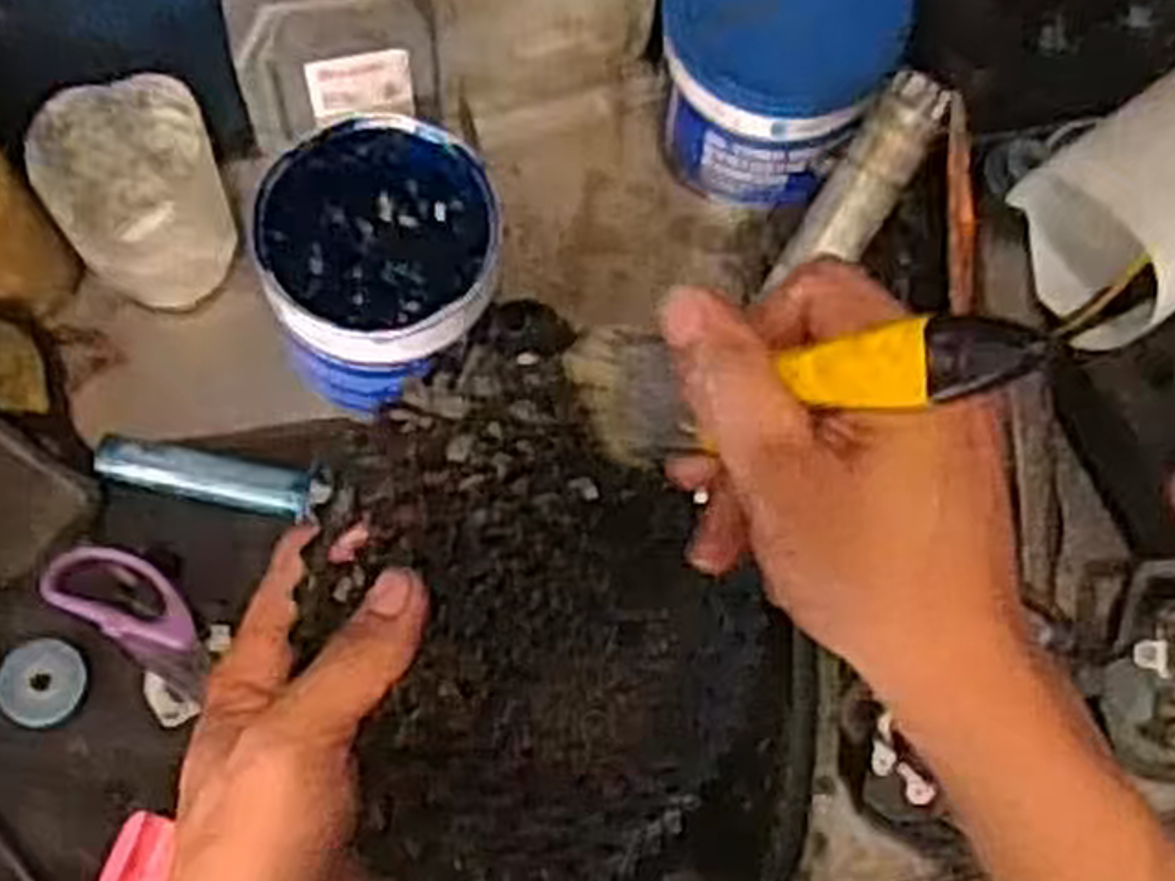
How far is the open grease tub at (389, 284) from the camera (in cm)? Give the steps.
Endpoints: (370, 117), (370, 414)
Physical span ≈ 12.8 cm
Span in pixels = 414 - 117 = 297 px
Focal length ≈ 1430 px
Distance = focal length * physical span / span in pixels = 1430 * 12.8 / 297 = 61.6 cm
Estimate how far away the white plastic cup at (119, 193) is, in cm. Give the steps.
Endpoints: (98, 83), (171, 313)
Physical span ≈ 10.6 cm
Span in pixels = sqrt((171 - 98)^2 + (313 - 83)^2) = 241 px
Distance = focal length * physical span / span in pixels = 1430 * 10.6 / 241 = 62.9 cm
